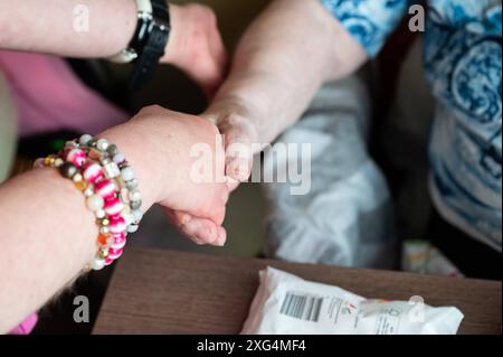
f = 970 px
The straight-line distance between the white plastic wrapper at (338, 310) and the beaded bracelet at (102, 191) is 195 millimeters.
The estimated depth of the spot at (494, 109) from the camera is 779 millimeters.
The spot at (319, 18) lies at roughly 821 millimeters from the camera.
The depth of the white plastic wrapper is 649 millimeters.
Subtracting the depth of the spot at (29, 209) from that of the spot at (344, 132) gives 406 millimeters.
